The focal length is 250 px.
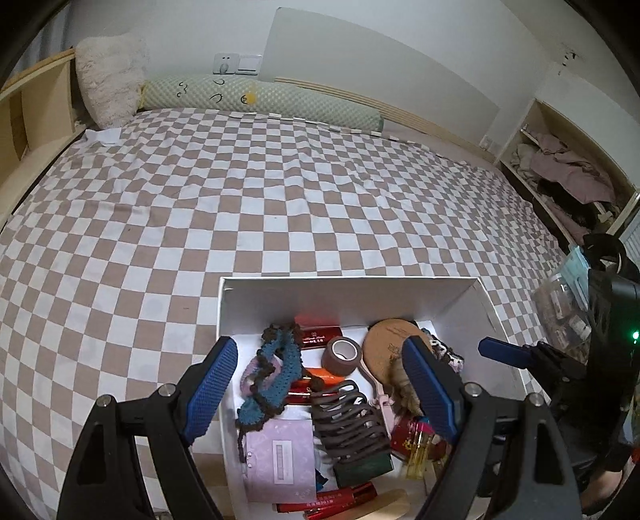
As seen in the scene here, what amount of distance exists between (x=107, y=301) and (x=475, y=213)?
2.980 ft

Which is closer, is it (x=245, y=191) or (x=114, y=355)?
(x=114, y=355)

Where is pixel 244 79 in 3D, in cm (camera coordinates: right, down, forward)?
(-25.0, -66.1, 61.3)

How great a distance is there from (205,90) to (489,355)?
93.1cm

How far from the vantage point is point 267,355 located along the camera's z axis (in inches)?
8.86

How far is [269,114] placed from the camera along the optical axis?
64.2 centimetres

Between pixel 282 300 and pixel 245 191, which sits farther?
pixel 245 191

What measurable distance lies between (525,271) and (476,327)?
1.713 feet

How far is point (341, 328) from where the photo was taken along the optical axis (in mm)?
308

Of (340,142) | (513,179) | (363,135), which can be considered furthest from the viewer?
(513,179)

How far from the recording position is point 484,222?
2.073 ft

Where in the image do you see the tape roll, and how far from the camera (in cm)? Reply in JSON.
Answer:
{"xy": [341, 354], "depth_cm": 26.3}

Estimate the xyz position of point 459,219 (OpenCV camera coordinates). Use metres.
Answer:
(0.388, -0.149, 0.583)

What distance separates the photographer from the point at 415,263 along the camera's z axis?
1.392ft

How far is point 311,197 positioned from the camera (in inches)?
17.69

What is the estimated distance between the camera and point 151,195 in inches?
13.55

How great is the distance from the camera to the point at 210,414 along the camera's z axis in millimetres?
75

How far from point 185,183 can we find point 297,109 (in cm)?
51.2
